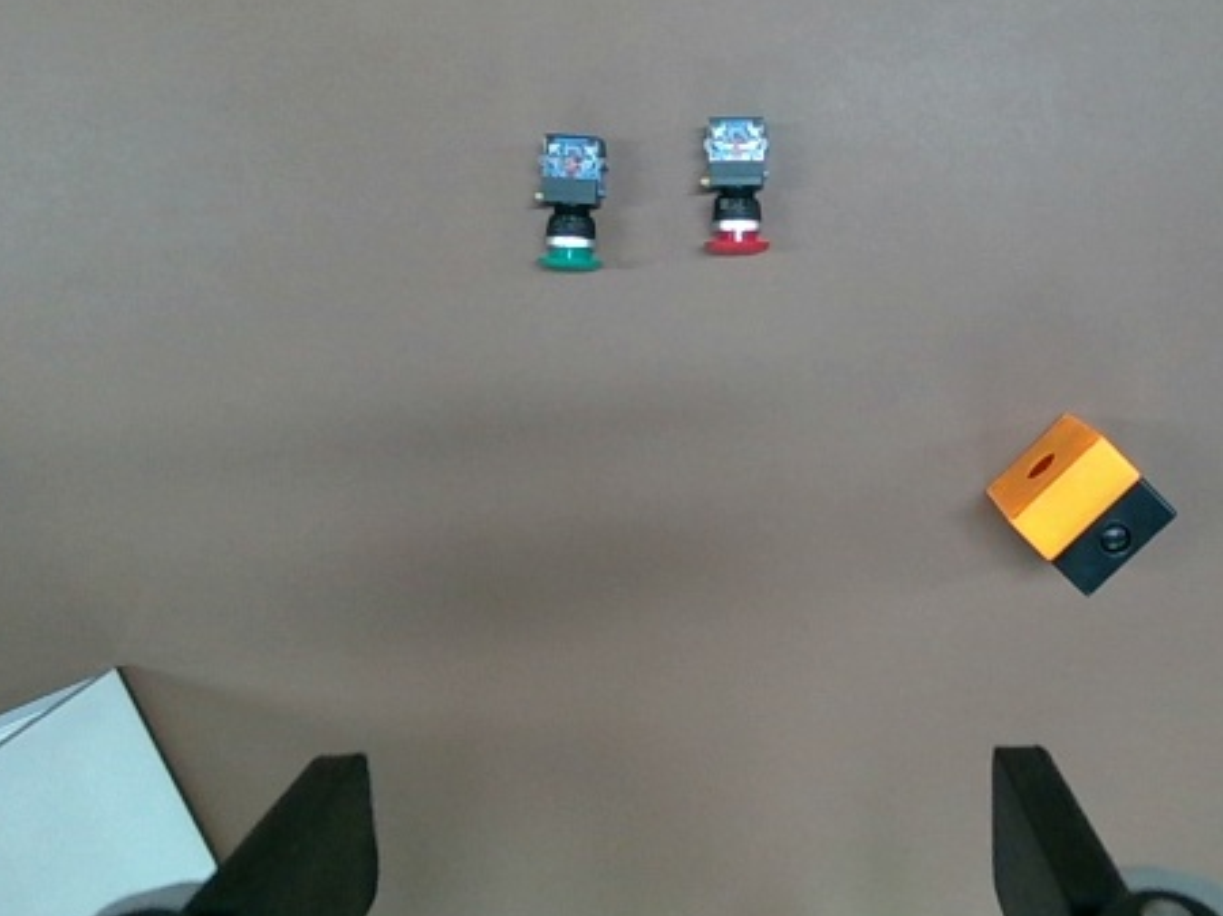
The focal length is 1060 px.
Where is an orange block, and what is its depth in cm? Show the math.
Location: (1064, 482)
Edge pixels: (1014, 528), (1108, 441)
Span in the image = √((1108 − 1014)² + (528 − 441)²) = 128 px
Actual span ≈ 7.2 cm
Distance from the camera = focal length × actual span ÷ span in the image = 1060 × 7.2 ÷ 128 = 59.6 cm
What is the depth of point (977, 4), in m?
0.626
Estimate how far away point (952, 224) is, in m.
0.648
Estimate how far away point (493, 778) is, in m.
0.714
